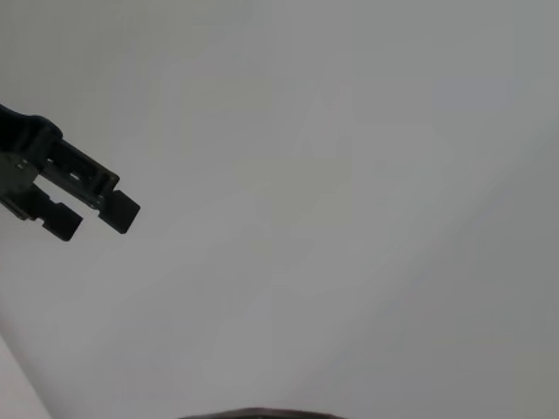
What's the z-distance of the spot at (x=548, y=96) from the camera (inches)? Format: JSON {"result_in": 20.9}
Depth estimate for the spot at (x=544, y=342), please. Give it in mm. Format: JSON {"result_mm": 462}
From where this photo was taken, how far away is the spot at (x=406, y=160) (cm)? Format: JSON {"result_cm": 56.6}
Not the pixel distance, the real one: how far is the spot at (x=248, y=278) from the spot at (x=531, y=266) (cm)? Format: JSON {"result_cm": 21.3}
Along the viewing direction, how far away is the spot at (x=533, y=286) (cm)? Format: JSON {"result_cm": 48.0}
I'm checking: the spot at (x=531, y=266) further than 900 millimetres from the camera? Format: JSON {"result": false}
